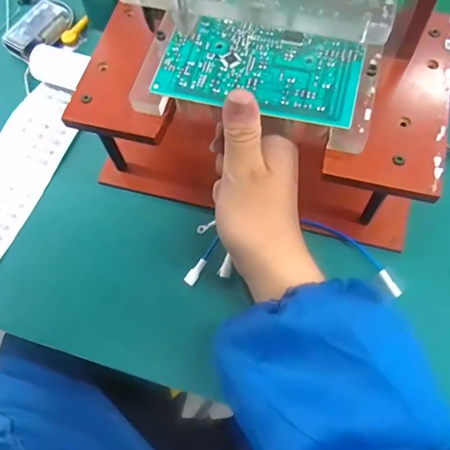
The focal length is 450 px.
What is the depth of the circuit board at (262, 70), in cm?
29.0
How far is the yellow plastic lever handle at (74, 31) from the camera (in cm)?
45.9
